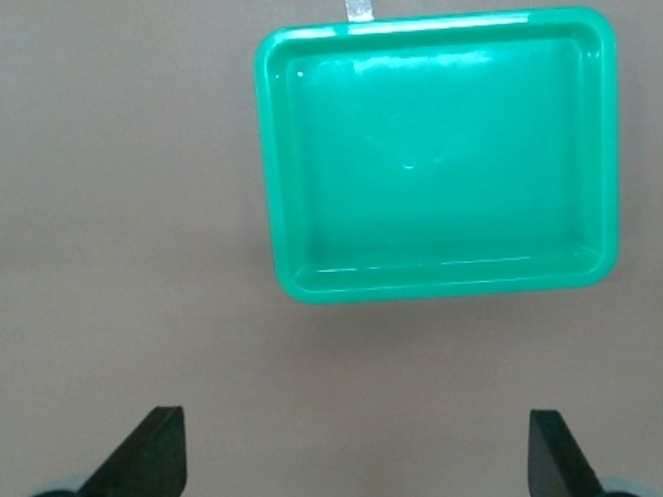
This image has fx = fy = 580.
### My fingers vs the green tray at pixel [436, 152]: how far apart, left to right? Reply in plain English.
50 millimetres right, roughly.

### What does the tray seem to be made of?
Shiny plastic

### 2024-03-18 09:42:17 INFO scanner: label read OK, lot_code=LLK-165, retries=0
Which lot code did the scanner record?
The scanner recorded lot code LLK-165.

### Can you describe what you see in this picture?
An empty green tray sits on a plain greyish-brown surface, with two dark gripper fingers showing at the bottom edge.

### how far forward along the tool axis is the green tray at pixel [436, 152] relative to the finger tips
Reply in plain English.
About 416 millimetres, forward only.

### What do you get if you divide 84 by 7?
Dividing 84 by 7 gives 12.

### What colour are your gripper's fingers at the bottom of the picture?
Black

